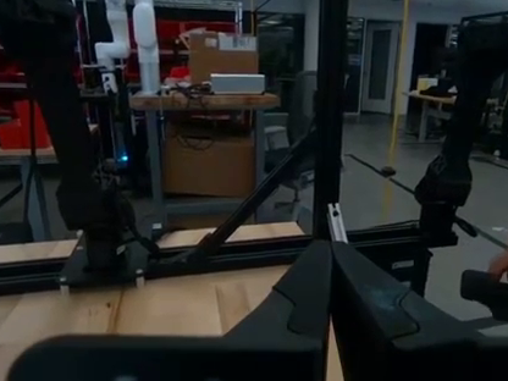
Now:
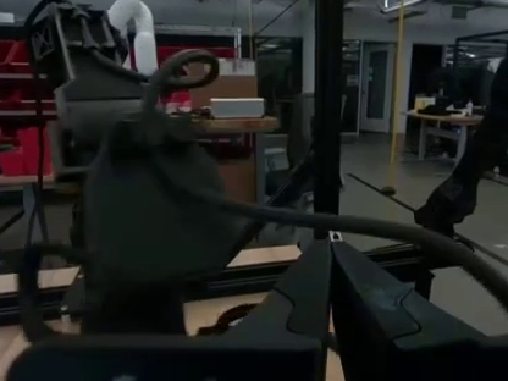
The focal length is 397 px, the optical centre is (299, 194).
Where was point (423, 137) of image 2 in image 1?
[424, 119]
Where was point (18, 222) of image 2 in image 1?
[16, 196]
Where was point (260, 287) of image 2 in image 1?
[259, 262]
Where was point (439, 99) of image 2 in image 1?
[441, 80]
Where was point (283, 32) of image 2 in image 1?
[285, 8]
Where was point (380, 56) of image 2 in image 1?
[383, 35]
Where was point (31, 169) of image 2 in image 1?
[28, 142]
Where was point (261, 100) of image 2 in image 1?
[262, 77]
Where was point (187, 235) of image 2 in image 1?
moved
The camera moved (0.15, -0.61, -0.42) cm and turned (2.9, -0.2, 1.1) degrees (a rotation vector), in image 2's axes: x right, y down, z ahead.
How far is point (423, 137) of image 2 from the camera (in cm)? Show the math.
Match in image 1: (424, 119)
Lens distortion: small
Corrected for the turn = (424, 119) rotated by (-2.9, 0.2, -1.1) degrees = (423, 137)
Parallax in x = 423 - 423 = 0 px, too small to triangulate
Depth ≈ 492.1 cm
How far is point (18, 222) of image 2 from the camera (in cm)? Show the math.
Match in image 1: (16, 196)
Lens distortion: small
Corrected for the turn = (16, 196) rotated by (-2.9, 0.2, -1.1) degrees = (18, 222)
Parallax in x = 18 - 18 = 0 px, too small to triangulate
Depth ≈ 313.0 cm
